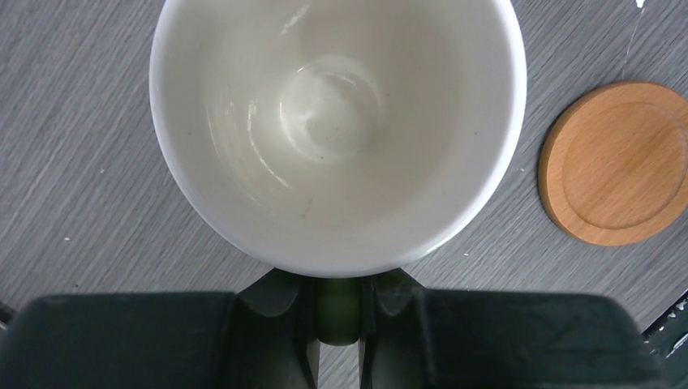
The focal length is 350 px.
Prompt: What distance is point (275,303) from the camera at?
A. 3.6 cm
B. 15.3 cm
C. 31.6 cm
D. 7.4 cm
Response: D

Prompt: Tell me how far it is between point (281,259) and point (275,303).
Response: 1.0 cm

Prompt: Quick one: point (410,218) nearer the lens than the pale green cup near (336,121)?
A. No
B. Yes
Response: B

Prompt: Between point (277,309) and point (58,104), which is nearer the lens?
A. point (58,104)
B. point (277,309)
Response: B

Prompt: Point (281,259) or point (492,248): which one is nearer the camera?
A. point (492,248)
B. point (281,259)
Response: B

